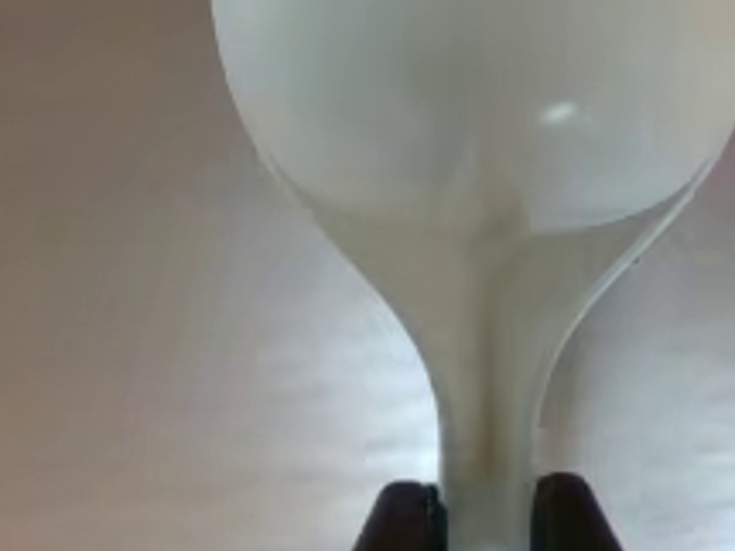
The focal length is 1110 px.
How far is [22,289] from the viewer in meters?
0.17

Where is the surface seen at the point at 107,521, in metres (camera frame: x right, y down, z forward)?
(-0.041, 0.039, 0.186)

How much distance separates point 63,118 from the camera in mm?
158

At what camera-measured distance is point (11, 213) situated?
166 millimetres

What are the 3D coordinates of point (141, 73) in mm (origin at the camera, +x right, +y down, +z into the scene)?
(-31, -28, 153)

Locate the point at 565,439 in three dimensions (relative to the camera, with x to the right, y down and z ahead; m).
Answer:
(0.030, 0.024, 0.165)

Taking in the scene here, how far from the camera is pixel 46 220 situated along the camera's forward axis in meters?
0.17

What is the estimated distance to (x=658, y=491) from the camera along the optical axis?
166mm

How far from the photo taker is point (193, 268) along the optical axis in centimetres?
16.4

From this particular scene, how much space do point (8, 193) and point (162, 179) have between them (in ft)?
0.08

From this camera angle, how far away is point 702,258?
5.89 inches

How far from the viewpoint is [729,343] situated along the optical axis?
154mm

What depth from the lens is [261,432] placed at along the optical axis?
0.571ft
